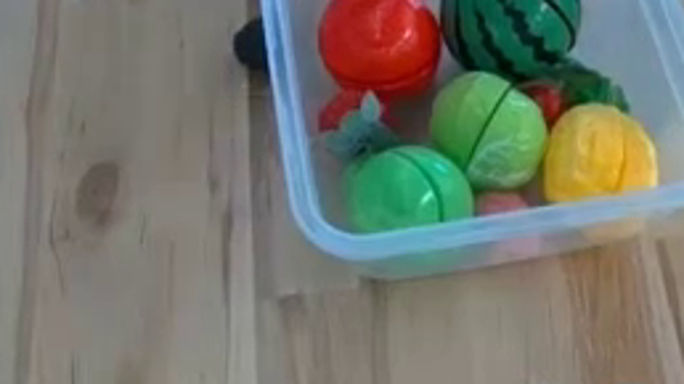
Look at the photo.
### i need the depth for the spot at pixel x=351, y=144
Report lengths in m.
0.41 metres

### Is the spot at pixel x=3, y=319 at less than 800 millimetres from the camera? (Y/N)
Y

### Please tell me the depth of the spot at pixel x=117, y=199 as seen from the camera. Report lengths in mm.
423 millimetres

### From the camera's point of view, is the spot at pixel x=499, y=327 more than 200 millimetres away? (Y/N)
Y

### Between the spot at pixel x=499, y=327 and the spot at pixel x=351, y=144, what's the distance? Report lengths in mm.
111 millimetres

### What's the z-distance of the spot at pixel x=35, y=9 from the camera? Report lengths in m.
0.49 metres

